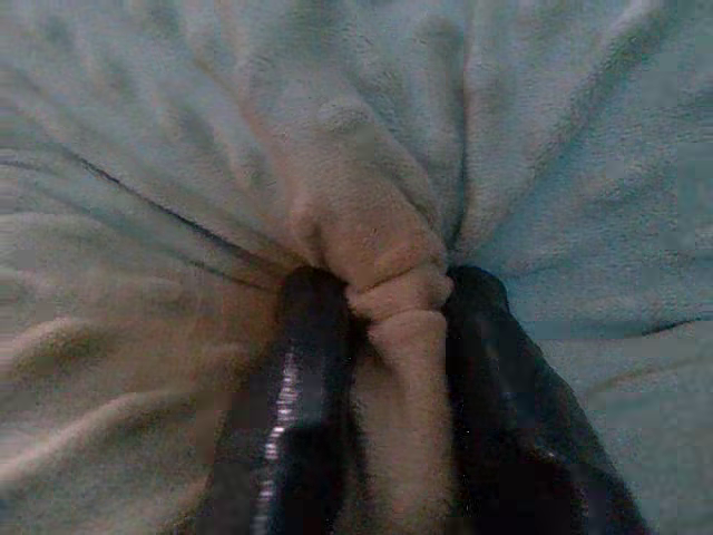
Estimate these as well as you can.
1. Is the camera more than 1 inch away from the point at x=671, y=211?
Yes
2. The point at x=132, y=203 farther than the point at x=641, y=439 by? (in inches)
1.0
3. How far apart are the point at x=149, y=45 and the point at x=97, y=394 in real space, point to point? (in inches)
2.7
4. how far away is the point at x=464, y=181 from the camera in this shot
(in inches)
3.4
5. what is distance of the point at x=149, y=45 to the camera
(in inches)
3.6
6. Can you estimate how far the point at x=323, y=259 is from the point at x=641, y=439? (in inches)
2.5
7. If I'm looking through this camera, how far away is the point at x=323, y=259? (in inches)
3.4
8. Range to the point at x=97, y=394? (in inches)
3.0
